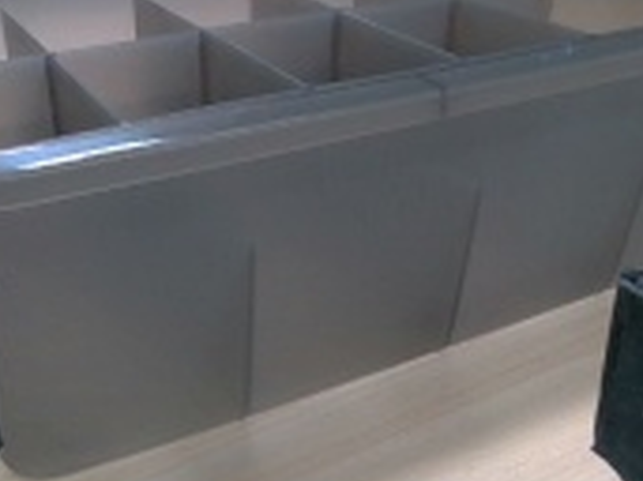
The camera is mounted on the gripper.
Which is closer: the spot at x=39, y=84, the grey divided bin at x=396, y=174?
the grey divided bin at x=396, y=174
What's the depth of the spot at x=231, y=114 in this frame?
14.4cm
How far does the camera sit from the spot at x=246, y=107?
14.6cm
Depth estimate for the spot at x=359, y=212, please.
17.5cm
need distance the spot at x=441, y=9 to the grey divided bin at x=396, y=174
19.9cm
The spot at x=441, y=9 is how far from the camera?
35.2cm
